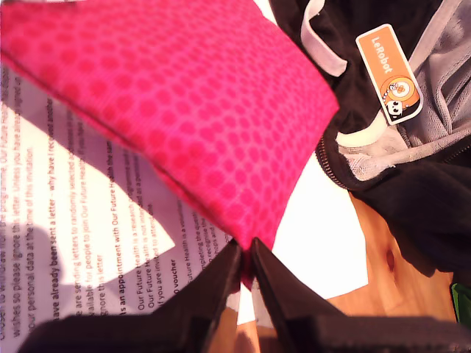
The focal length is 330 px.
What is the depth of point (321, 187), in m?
0.252
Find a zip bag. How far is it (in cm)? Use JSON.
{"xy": [199, 110], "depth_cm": 12.7}
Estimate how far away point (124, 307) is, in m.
0.143
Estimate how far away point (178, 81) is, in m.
0.129
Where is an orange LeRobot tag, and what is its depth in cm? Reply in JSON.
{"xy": [389, 73], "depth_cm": 33.0}
